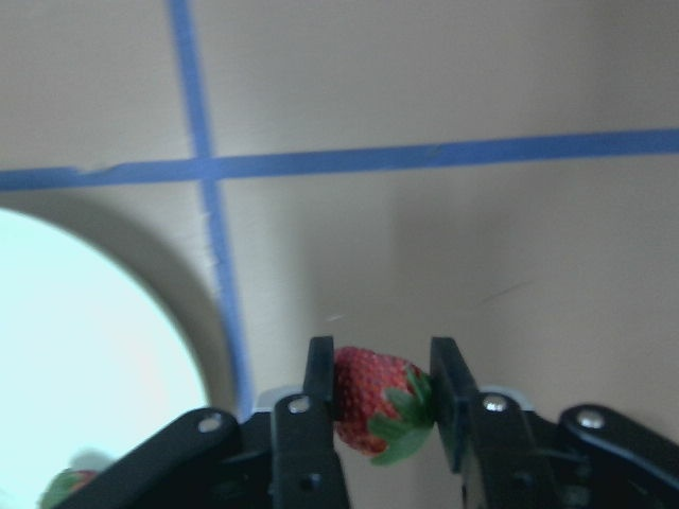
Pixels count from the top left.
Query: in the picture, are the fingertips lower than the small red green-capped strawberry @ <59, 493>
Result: No.
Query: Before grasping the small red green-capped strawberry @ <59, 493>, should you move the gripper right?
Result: no
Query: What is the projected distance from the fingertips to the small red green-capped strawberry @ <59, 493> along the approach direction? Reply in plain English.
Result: Counting only the direction the gripper points, the small red green-capped strawberry @ <59, 493> is ahead of the jaw tips by 6.2cm.
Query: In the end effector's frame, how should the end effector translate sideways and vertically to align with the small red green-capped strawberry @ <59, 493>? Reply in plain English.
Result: The alignment correction needed for the small red green-capped strawberry @ <59, 493> in the gripper frame is 15.5cm to the left and 9.6cm down.
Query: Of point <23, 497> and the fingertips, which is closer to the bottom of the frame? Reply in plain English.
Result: Point <23, 497> is closer to the bottom edge than the fingertips.
